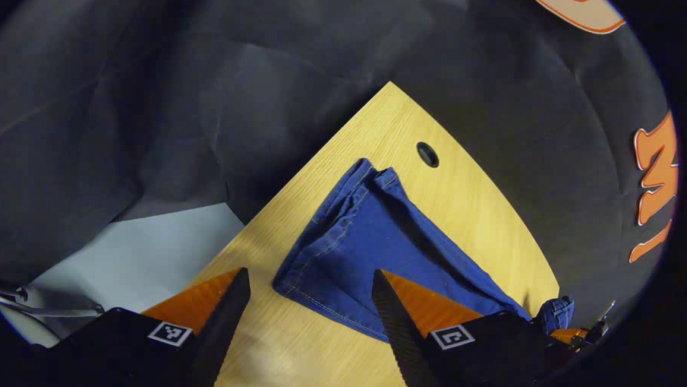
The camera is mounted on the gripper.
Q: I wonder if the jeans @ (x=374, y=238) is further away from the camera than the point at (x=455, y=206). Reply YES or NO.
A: NO.
